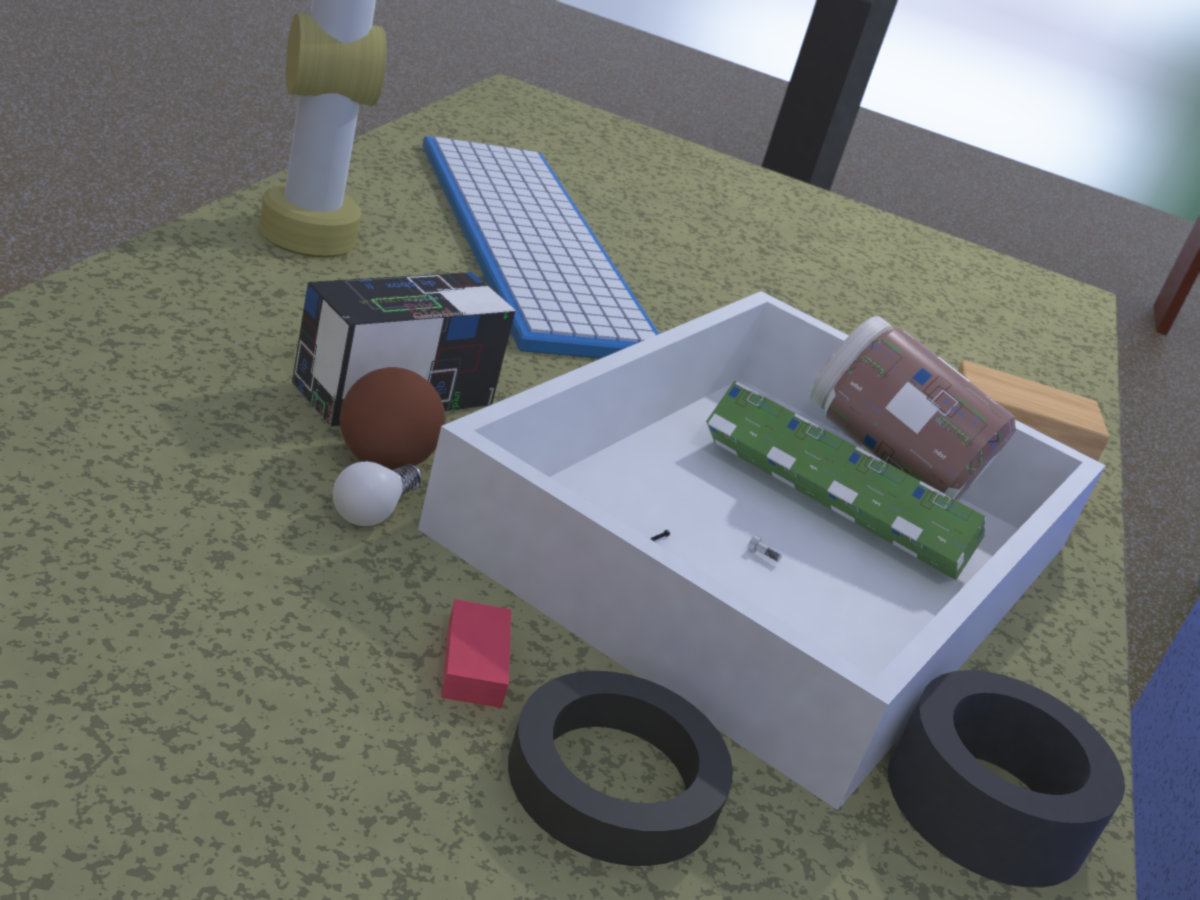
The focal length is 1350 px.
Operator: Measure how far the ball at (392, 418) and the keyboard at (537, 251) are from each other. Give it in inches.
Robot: ~16 inches
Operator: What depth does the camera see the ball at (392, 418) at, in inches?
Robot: 33 inches.
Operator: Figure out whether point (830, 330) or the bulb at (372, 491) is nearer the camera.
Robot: That's the bulb at (372, 491).
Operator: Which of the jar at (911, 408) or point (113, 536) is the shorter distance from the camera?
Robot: Looks like point (113, 536).
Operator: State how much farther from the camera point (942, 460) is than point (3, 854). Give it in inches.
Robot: 14 inches behind.
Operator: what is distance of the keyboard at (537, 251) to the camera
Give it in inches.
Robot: Estimated at 48 inches.
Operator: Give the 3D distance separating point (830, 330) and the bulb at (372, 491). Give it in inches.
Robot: That's roughly 17 inches.
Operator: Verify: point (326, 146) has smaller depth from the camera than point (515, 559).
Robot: no
